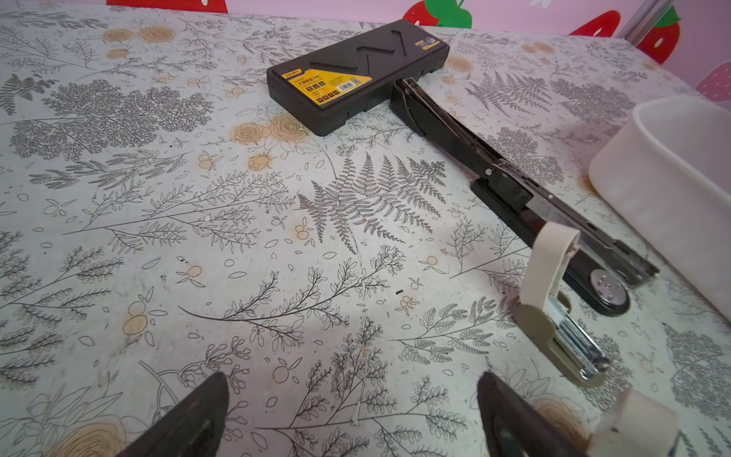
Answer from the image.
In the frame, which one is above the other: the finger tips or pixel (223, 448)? The finger tips
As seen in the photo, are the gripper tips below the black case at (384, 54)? Yes
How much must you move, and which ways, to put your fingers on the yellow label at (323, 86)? Left by 2.9 cm, up by 10.1 cm and forward by 24.0 cm
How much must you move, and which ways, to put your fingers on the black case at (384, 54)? Right by 4.1 cm, up by 13.7 cm and forward by 31.6 cm
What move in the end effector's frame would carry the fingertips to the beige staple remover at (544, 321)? Right by 13.1 cm, down by 3.6 cm and forward by 6.9 cm
